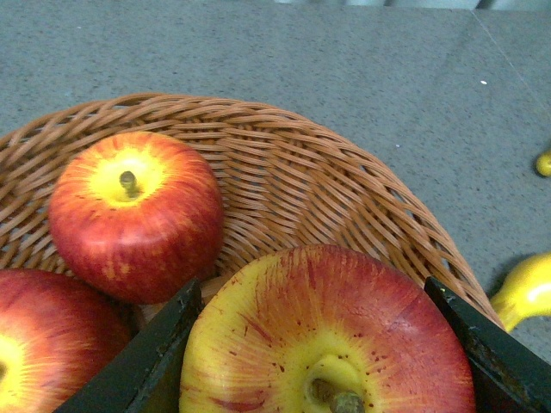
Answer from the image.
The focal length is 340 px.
Which is nearest the camera out of pixel (424, 175) and the held apple at (327, 336)?
=> The held apple at (327, 336).
Could you work out the distance between pixel (436, 297) and the cropped apple at (43, 345)?
=> Roughly 11.3 cm.
Looking at this photo, what's the depth of the upright apple at (136, 216)?
=> Roughly 12.4 cm.
Depth reading at pixel (448, 212)?
=> Roughly 24.3 cm.
Based on this photo, what's the distance between the held apple at (327, 336) and the upright apple at (136, 216)?
=> Roughly 8.4 cm.
How far off is the cropped apple at (43, 345) from whoever took this picture?
=> Roughly 10.2 cm.
I'm checking: pixel (447, 385) further than 4 cm from the camera? Write 1 for yes and 0 for no.
=> 1
